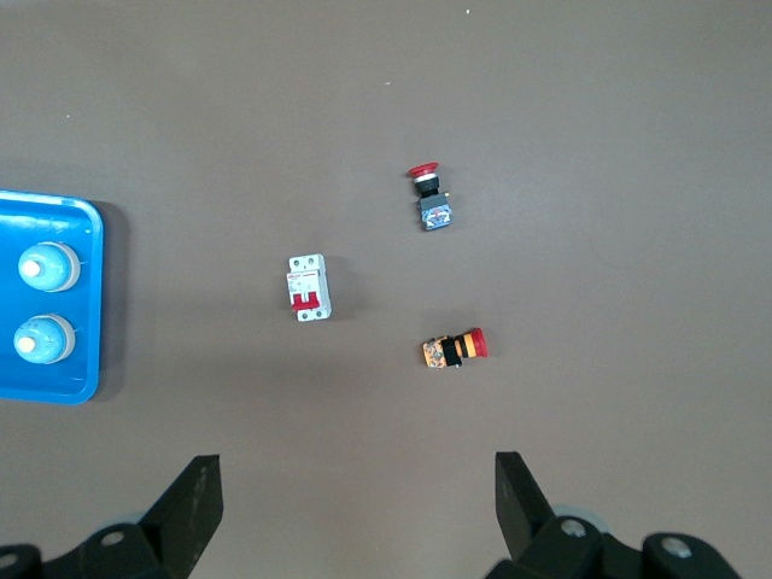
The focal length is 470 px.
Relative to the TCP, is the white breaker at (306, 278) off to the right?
no

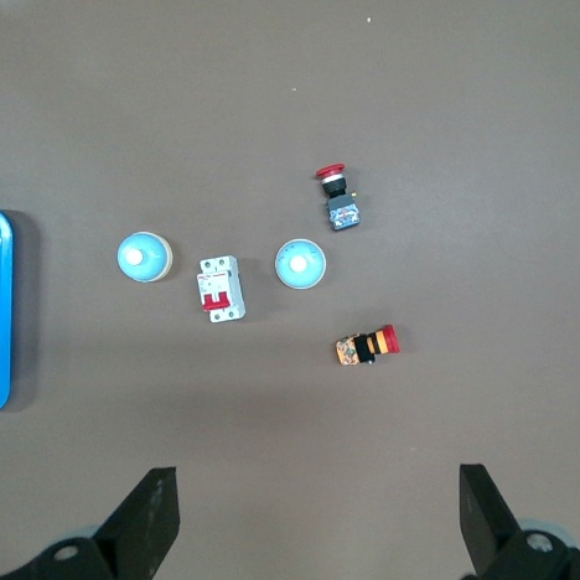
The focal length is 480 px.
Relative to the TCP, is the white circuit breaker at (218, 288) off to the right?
no

